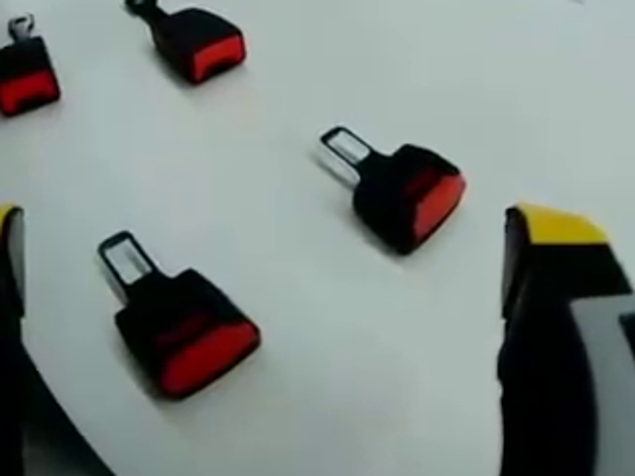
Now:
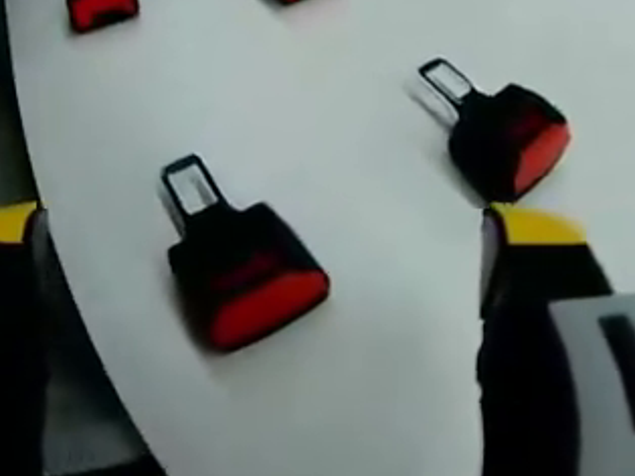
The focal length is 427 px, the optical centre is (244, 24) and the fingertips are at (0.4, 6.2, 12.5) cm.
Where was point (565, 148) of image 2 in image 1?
[461, 196]
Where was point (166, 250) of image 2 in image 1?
[113, 316]
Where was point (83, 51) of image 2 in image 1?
[12, 135]
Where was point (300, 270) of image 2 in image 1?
[232, 324]
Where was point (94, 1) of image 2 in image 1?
[17, 86]
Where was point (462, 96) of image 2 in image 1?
[362, 159]
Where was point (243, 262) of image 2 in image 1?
[181, 320]
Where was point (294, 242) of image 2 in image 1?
[223, 300]
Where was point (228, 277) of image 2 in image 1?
[170, 335]
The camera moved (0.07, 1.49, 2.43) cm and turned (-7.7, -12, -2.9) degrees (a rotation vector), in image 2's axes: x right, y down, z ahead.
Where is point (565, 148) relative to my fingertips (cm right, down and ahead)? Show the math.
Match in image 1: (461, 196)
Lens distortion: too large to triangulate
Depth ≈ 15.3 cm
Right of the camera ≈ 15.1 cm
Down from the camera ≈ 5.8 cm
Offset = (right, down, depth) - fingertips = (15.1, 5.8, 15.3) - (0.4, 6.2, 12.5) = (14.7, -0.4, 2.8) cm
Would the fingertips close on that exact spot? no
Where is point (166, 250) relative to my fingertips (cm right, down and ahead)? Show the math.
Match in image 1: (113, 316)
Lens distortion: too large to triangulate
Depth ≈ 16.4 cm
Right of the camera ≈ -3.3 cm
Down from the camera ≈ 9.7 cm
Offset = (right, down, depth) - fingertips = (-3.3, 9.7, 16.4) - (0.4, 6.2, 12.5) = (-3.7, 3.5, 3.9) cm
Would the fingertips close on that exact spot? no
